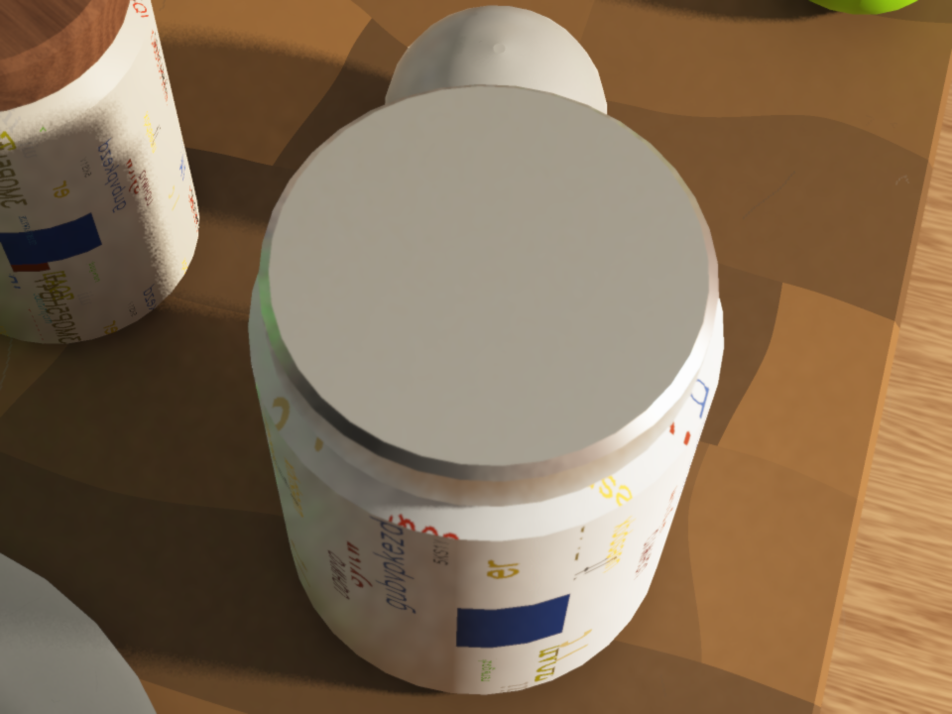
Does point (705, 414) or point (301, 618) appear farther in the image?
point (301, 618)

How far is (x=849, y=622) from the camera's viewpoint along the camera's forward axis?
106.1cm

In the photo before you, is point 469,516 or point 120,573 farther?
point 120,573

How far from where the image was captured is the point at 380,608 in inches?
13.36

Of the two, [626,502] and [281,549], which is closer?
[626,502]

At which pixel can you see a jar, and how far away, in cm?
[483,379], 28.5 cm

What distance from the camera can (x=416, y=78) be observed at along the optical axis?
404 millimetres

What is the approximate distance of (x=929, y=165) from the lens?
45.5 cm

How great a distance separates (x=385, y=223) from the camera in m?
0.300

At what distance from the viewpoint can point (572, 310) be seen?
0.958 feet

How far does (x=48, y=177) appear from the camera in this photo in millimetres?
355

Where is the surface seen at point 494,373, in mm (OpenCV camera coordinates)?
(3, 3, 286)

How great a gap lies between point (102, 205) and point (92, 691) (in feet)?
0.355

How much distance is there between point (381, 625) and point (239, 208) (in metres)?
0.141

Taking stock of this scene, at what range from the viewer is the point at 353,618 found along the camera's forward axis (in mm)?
357

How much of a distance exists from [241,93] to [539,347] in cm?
20.1

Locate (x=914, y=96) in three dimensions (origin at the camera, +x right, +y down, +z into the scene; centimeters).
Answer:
(12.3, -7.3, 46.5)

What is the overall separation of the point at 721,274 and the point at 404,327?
0.167 metres
